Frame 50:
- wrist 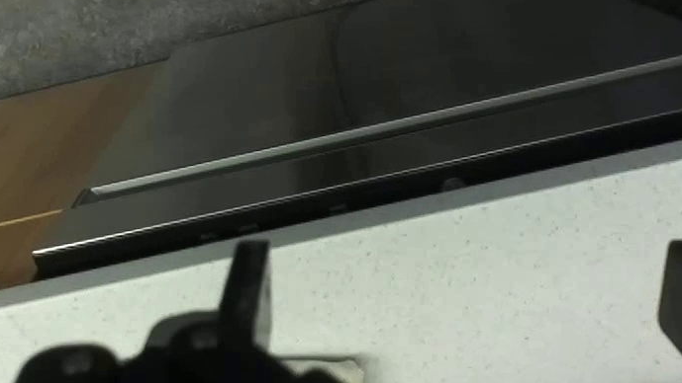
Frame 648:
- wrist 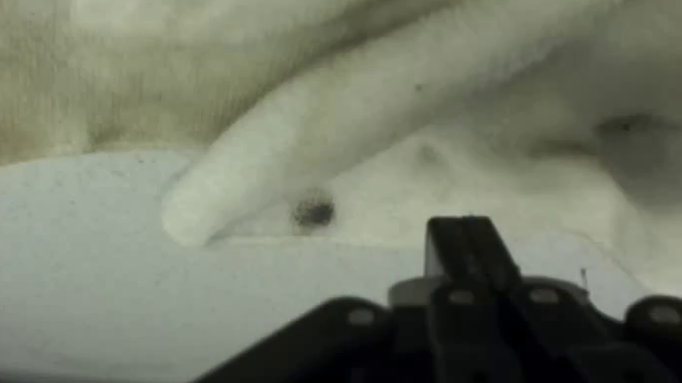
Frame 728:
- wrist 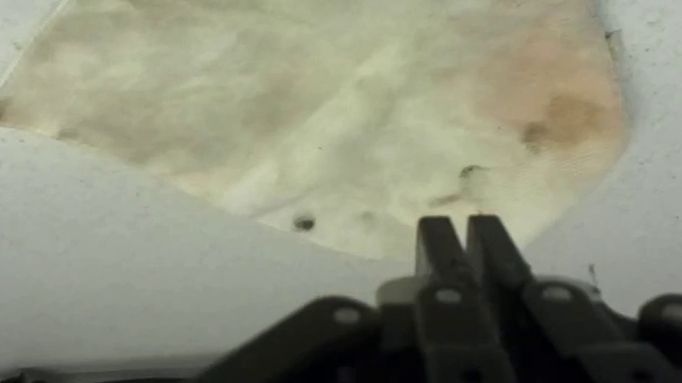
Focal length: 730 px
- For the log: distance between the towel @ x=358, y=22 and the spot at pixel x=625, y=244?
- roughly 0.291 m
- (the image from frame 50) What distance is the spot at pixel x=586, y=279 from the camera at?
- roughly 0.491 m
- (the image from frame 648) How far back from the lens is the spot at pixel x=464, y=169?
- roughly 0.223 m
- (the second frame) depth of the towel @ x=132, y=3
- roughly 0.180 m
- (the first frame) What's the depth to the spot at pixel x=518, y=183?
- roughly 0.478 m
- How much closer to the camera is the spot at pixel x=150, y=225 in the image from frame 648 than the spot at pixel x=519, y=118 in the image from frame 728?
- 0.083 m
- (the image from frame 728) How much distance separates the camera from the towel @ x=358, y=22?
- roughly 0.313 m
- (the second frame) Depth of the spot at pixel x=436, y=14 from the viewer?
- roughly 0.172 m
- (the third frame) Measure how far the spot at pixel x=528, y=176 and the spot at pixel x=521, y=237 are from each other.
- roughly 0.078 m
